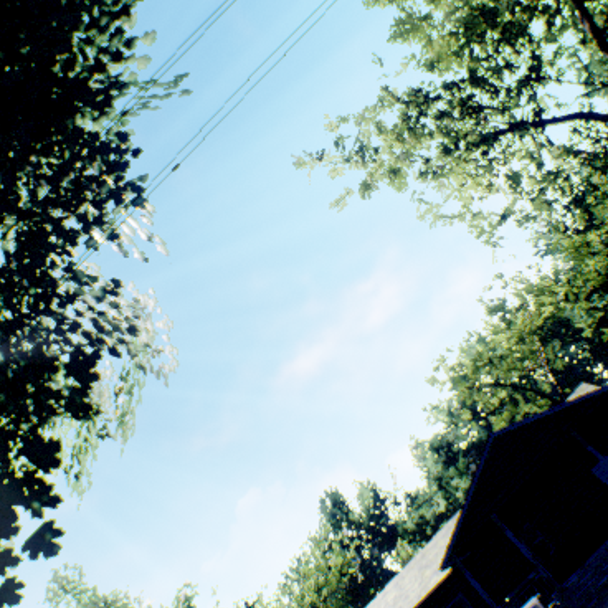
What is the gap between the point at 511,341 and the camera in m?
64.8

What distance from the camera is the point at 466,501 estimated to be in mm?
23844

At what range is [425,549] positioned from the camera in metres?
33.4

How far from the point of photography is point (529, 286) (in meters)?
70.4

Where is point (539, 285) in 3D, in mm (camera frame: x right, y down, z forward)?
(30802, -2920, 68523)

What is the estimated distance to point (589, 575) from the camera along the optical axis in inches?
829

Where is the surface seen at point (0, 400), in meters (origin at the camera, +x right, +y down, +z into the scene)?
(-5.78, 1.76, 10.41)

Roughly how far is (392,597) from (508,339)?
4228 centimetres

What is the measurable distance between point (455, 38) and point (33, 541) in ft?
69.2

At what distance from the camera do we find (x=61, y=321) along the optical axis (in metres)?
9.81

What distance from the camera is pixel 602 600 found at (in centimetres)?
2034

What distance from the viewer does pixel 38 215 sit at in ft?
31.1

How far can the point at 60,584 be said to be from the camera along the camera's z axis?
2784 inches

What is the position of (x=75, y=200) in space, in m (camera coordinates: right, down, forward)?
(-4.38, -2.05, 10.08)
